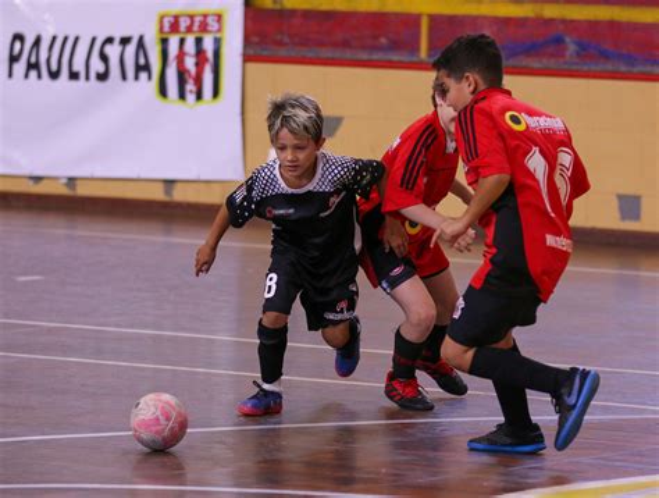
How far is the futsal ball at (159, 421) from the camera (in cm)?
1286.0
